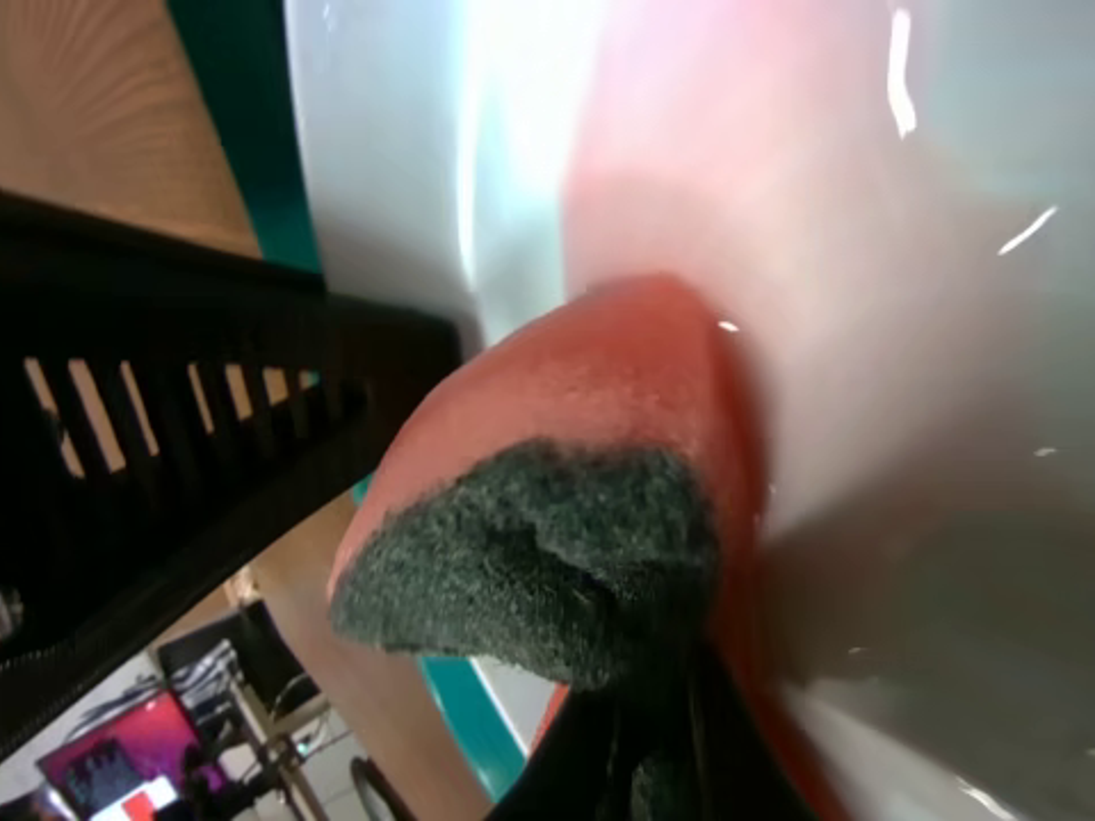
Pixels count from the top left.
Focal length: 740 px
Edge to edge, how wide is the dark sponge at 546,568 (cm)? roughly 2.3 centimeters
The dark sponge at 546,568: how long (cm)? roughly 3.7 centimeters
